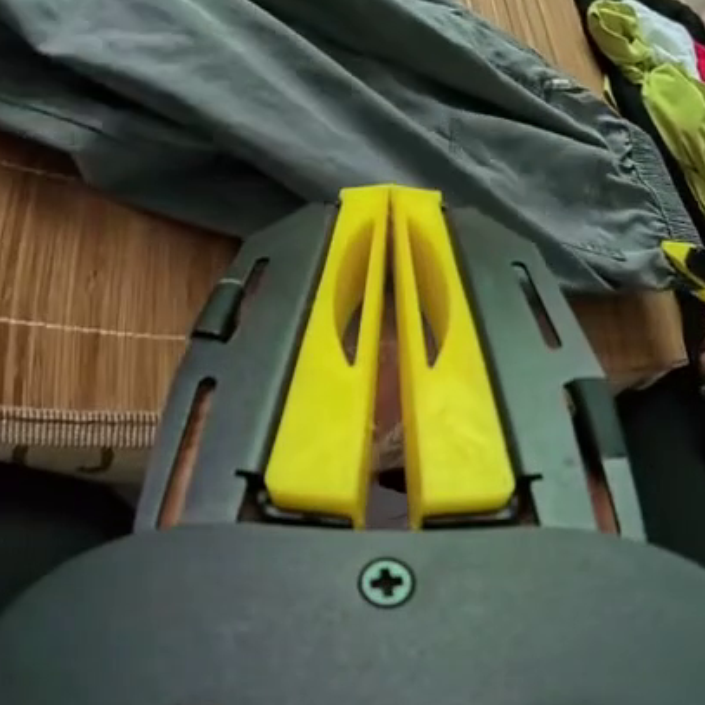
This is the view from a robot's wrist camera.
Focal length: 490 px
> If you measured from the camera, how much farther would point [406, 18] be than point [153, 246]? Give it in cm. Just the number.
5
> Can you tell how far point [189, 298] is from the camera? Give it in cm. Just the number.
24
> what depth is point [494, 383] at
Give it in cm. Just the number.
8
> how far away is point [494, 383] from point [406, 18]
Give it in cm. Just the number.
32
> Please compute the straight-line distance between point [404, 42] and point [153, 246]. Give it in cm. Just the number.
23
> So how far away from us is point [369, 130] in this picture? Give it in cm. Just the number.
28
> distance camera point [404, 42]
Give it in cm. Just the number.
30
